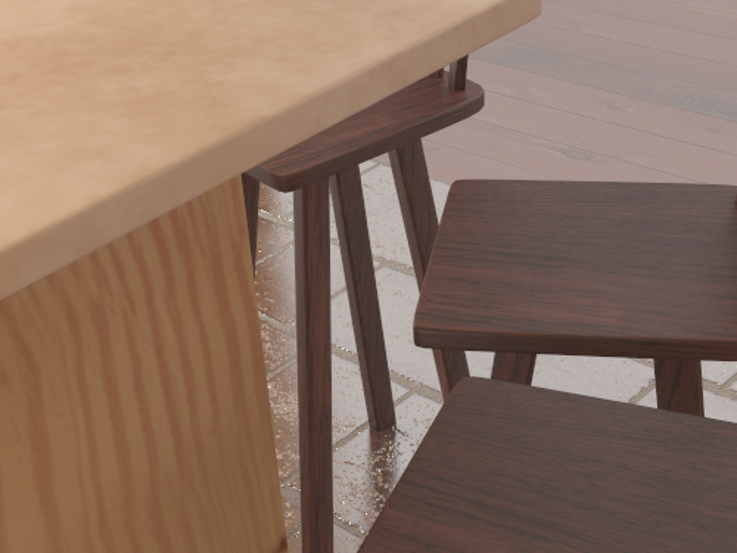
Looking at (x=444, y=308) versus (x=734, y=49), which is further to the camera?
(x=734, y=49)

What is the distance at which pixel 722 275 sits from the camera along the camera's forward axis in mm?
1620

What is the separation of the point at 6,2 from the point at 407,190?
918mm

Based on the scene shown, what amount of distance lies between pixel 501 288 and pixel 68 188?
2.38 feet

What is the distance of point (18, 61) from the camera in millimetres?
1275

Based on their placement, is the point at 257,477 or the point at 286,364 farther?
the point at 286,364

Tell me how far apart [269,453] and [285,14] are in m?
0.71

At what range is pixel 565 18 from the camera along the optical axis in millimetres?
4804

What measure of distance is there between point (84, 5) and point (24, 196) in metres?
0.45

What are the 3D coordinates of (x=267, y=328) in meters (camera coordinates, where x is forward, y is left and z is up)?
(3.17, 0.25, -0.13)

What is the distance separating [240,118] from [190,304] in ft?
1.76

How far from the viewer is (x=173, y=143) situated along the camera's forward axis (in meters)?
1.08

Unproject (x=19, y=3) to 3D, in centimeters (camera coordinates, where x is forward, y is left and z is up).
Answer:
(142, 38, 30)

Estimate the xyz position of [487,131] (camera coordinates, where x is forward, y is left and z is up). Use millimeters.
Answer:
(4040, -354, 432)

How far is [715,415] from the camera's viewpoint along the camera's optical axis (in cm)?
278

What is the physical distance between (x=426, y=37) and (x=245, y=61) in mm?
170

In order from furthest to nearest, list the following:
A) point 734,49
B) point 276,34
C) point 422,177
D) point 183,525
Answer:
point 734,49 > point 422,177 > point 183,525 > point 276,34

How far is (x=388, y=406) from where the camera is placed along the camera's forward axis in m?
2.77

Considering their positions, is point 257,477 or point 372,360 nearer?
point 257,477

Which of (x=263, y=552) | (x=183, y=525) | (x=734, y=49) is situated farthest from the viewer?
(x=734, y=49)

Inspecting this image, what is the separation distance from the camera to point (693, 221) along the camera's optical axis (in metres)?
1.74

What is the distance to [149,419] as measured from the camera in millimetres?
1620

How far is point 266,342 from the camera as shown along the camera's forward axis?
3.11m
